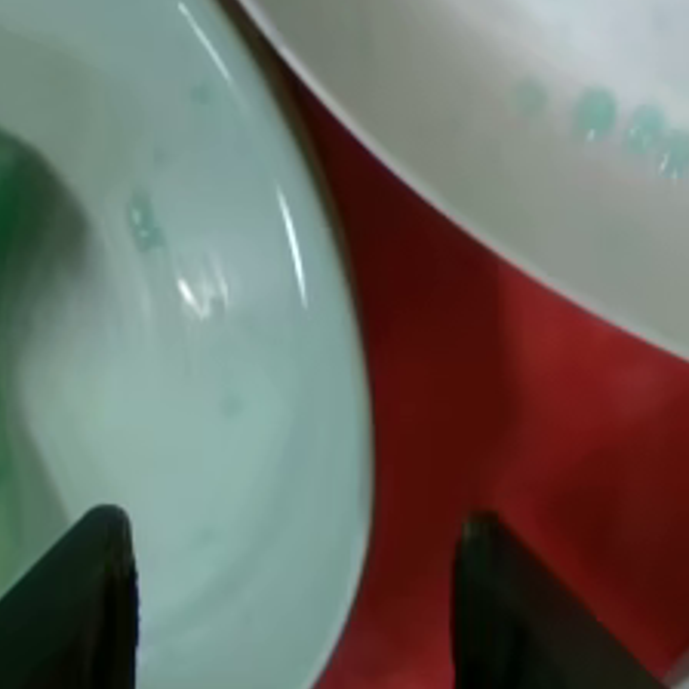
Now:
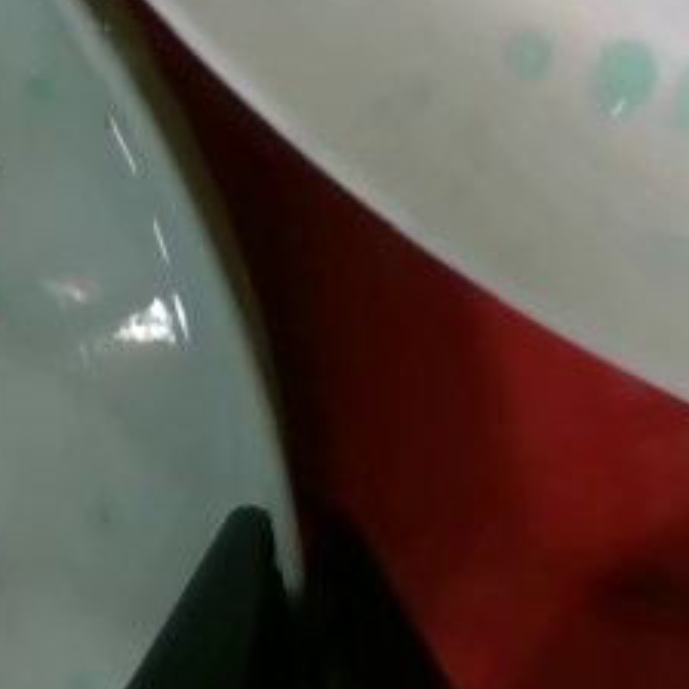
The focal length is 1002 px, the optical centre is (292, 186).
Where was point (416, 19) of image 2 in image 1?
[452, 67]
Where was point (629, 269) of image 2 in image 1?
[573, 235]
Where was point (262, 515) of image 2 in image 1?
on the gripper
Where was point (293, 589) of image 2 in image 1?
on the gripper
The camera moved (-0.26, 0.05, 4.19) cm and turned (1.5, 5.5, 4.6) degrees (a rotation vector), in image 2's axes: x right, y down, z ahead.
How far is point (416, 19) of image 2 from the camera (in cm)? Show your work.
In image 1: (452, 67)
Lens distortion: small
Corrected for the turn = (452, 67) rotated by (-1.5, -5.5, -4.6) degrees = (345, 86)
Disparity in x = 345 - 416 = -71 px
Pixels from centre = 345 - 292 = 53 px
Depth = (focal length * move right - pixels from centre * move ahead) / disparity = (1002 * (-0.26) - 53 * 4.19) / (-71) = (-260.52 - 222.07) / (-71) = -482.59 / (-71) = 6.8 cm
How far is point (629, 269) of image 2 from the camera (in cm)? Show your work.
In image 1: (573, 235)
Lens distortion: small
Corrected for the turn = (573, 235) rotated by (-1.5, -5.5, -4.6) degrees = (476, 242)
Disparity in x = 476 - 629 = -153 px
Pixels from centre = 476 - 292 = 184 px
Depth = (focal length * move right - pixels from centre * move ahead) / disparity = (1002 * (-0.26) - 184 * 4.19) / (-153) = (-260.52 - 770.96) / (-153) = -1031.48 / (-153) = 6.7 cm
